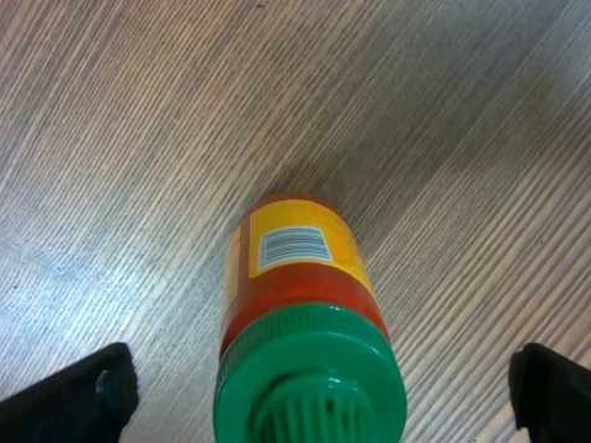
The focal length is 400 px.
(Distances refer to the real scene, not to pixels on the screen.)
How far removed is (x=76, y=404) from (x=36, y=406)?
0.42 inches

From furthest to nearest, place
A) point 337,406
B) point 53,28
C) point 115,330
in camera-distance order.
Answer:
point 115,330 > point 53,28 > point 337,406

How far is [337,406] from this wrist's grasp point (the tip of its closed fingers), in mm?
11

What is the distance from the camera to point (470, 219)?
231 mm

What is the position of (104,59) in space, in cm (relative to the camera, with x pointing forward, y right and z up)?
(20.9, -9.6, 8.2)

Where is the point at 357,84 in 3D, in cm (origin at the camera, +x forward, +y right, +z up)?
(21.4, 3.4, 7.4)

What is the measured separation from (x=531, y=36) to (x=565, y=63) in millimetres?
27

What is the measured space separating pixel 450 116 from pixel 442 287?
0.335ft

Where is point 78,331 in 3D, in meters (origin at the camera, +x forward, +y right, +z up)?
(0.238, -0.123, -0.063)

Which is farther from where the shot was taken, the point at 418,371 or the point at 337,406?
the point at 418,371

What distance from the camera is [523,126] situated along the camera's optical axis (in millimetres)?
221

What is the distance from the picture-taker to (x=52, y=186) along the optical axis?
0.221m

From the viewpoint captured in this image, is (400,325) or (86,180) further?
(400,325)

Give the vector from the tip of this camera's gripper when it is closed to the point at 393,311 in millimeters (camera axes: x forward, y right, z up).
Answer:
(147, 53, -22)

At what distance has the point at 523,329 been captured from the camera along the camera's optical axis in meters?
0.248

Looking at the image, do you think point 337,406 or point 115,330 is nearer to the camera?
point 337,406

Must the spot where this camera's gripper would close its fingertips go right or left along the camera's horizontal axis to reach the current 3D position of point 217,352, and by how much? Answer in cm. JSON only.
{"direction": "left", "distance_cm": 5.3}

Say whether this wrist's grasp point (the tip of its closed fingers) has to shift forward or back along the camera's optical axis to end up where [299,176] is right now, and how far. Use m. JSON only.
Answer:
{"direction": "forward", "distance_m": 0.128}

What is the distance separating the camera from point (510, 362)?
250 mm

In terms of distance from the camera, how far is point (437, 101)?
0.712ft

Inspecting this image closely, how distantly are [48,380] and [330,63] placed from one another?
0.188 m

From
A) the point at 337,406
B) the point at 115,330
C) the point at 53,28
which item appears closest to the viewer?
the point at 337,406

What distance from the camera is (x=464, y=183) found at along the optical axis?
0.226m

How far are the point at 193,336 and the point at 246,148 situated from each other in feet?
0.375

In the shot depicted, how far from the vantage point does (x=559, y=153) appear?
225 millimetres

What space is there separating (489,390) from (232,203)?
0.684ft

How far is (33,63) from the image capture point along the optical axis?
20.9 centimetres
